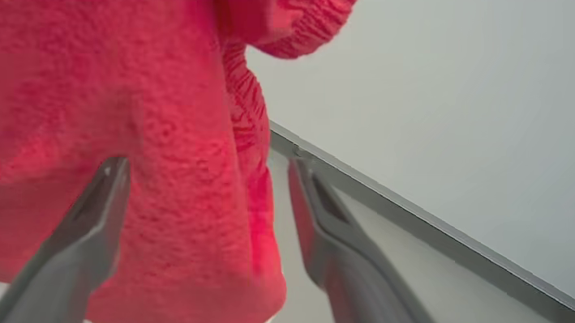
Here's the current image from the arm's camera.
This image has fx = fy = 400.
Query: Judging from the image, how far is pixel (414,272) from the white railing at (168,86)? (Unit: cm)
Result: not visible
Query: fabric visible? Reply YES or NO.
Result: YES
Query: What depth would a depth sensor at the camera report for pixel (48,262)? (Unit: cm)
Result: 6.7
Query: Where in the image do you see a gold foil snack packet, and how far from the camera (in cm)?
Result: not found
